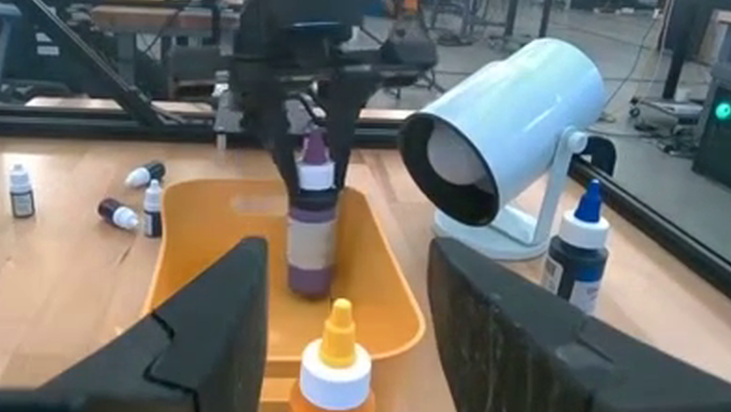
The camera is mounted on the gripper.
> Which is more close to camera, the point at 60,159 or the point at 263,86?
point at 263,86
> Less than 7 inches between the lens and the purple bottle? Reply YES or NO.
NO
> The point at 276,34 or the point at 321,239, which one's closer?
point at 276,34
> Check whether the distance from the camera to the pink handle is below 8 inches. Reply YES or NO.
pink handle not visible
